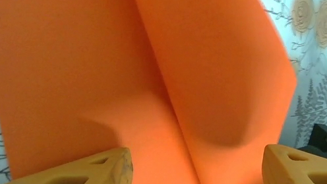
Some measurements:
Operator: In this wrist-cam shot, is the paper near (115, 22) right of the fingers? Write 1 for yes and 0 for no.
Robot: 0
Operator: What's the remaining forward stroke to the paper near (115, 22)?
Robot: Roughly 0.015 m
